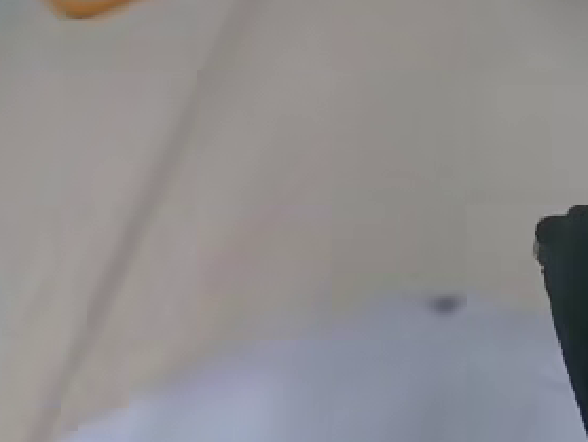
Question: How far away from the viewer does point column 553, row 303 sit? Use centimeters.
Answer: 10.6 cm

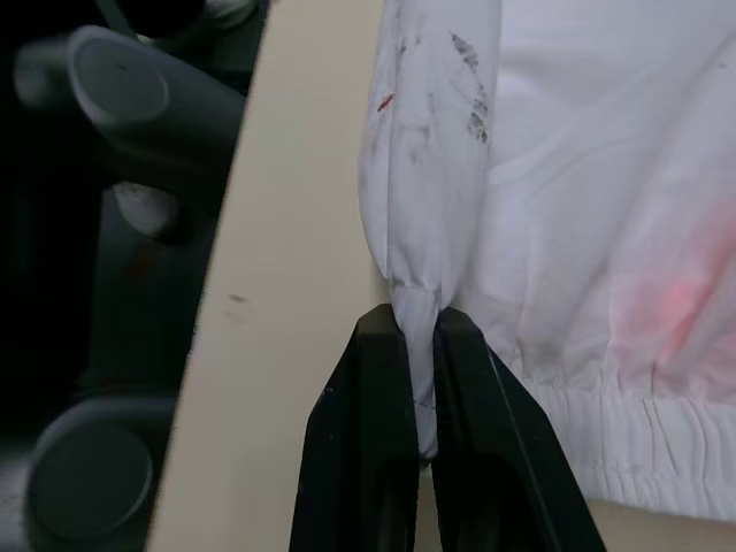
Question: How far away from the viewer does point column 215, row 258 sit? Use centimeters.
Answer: 13.7 cm

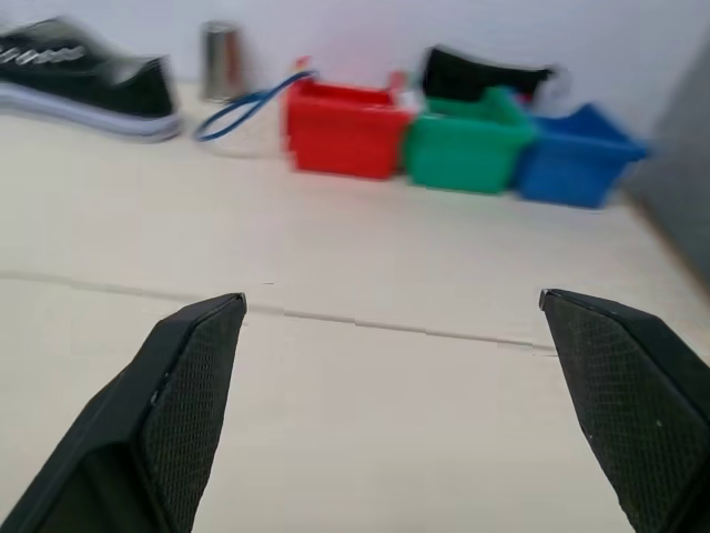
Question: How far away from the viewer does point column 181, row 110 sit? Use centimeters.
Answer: 53.4 cm

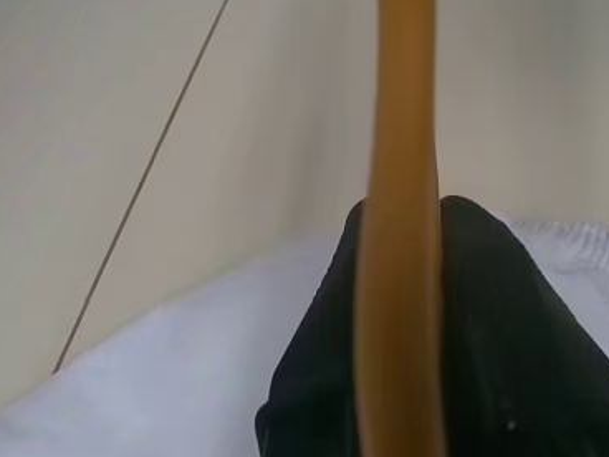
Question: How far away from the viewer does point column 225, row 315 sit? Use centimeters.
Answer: 23.3 cm

